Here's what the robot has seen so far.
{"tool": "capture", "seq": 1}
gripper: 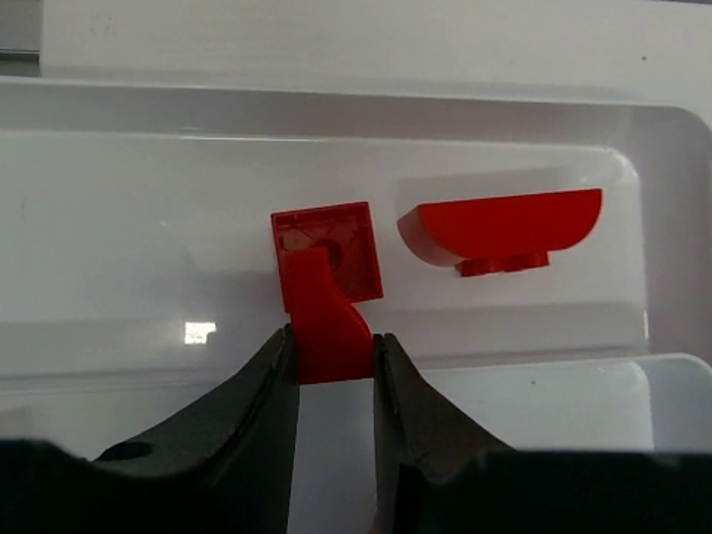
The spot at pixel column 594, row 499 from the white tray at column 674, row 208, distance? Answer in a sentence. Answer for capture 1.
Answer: It comes to 208 millimeters.
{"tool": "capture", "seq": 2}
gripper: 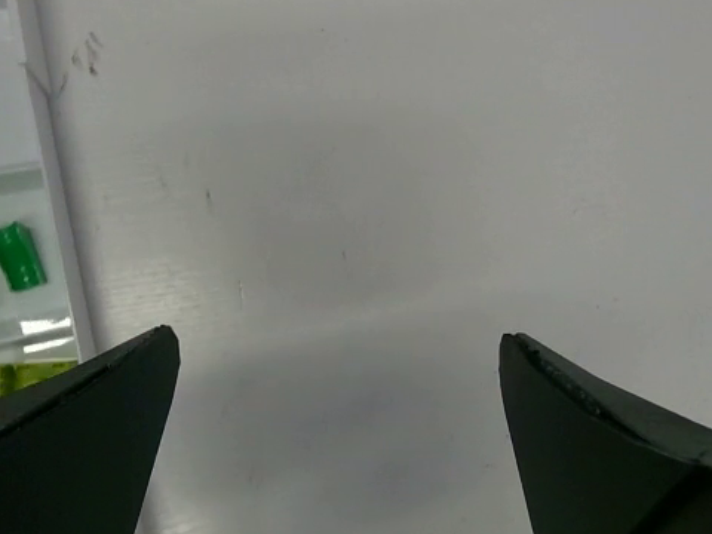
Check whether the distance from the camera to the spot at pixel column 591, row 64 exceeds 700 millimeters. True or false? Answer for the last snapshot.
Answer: False.
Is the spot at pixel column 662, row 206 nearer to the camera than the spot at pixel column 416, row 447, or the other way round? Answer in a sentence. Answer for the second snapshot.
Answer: The spot at pixel column 416, row 447 is the nearer one.
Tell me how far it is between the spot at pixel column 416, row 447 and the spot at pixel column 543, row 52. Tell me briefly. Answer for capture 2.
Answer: Close to 276 millimeters.
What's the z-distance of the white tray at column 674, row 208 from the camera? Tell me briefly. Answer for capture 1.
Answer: 210 millimeters.
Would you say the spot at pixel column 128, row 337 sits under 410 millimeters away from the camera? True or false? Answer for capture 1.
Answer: True.
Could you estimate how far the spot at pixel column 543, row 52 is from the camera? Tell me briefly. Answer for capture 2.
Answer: Estimated at 397 millimeters.
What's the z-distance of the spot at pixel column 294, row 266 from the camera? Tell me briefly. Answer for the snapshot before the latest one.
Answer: Close to 141 millimeters.
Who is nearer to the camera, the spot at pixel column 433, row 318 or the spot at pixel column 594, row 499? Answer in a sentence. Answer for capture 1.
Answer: I'd say the spot at pixel column 594, row 499.
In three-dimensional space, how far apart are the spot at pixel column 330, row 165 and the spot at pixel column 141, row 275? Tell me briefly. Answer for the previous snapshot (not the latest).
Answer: About 75 millimeters.
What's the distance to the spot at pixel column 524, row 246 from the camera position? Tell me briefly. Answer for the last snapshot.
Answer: Approximately 375 millimeters.
